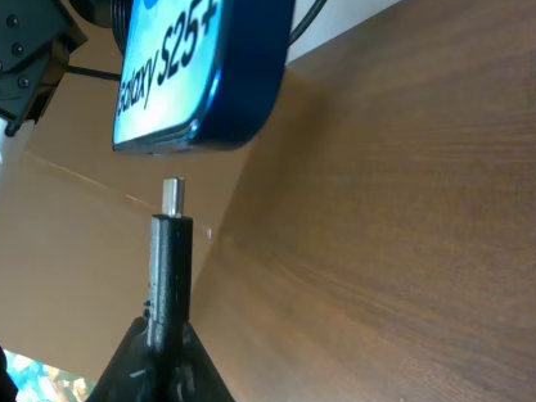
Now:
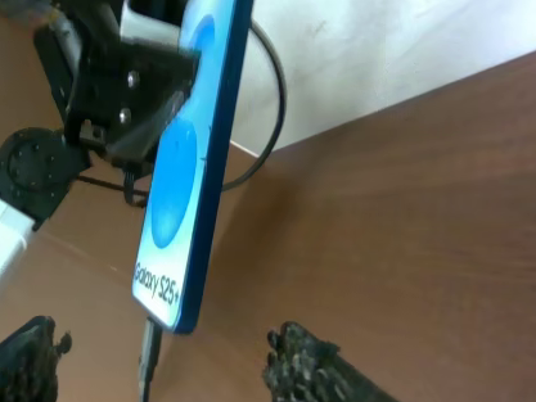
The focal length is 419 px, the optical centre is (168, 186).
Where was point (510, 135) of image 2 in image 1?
out of view
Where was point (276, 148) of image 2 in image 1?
[307, 51]
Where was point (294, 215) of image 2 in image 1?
[335, 120]
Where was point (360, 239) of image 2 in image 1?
[425, 134]
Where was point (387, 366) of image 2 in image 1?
[474, 278]
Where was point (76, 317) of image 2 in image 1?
[100, 252]
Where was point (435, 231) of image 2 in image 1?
out of view
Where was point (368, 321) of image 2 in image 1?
[443, 228]
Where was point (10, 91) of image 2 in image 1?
out of view
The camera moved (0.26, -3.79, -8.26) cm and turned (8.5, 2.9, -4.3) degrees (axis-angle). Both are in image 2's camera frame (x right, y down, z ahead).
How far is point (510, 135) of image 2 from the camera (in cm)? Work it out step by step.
In image 1: out of view, so can't triangulate
Depth ≈ 40.3 cm
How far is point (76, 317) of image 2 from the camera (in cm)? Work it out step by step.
In image 1: (100, 252)
Lens distortion: small
Corrected for the turn = (100, 252) rotated by (-8.5, -2.9, 4.3) degrees = (68, 312)
Disparity in x = 68 − 76 = -8 px, too small to triangulate
Depth ≈ 92.0 cm
